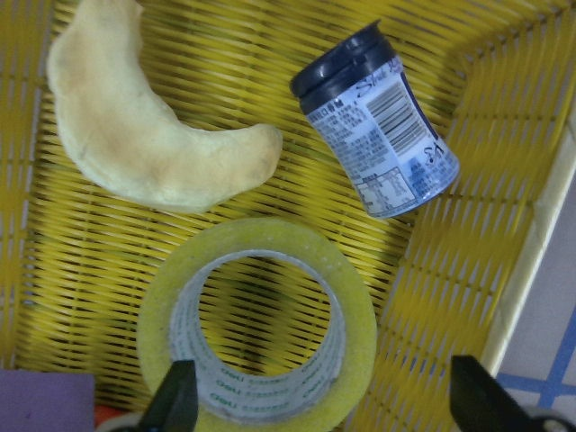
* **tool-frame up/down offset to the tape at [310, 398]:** down by 3.3 centimetres
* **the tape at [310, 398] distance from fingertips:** 4.7 centimetres
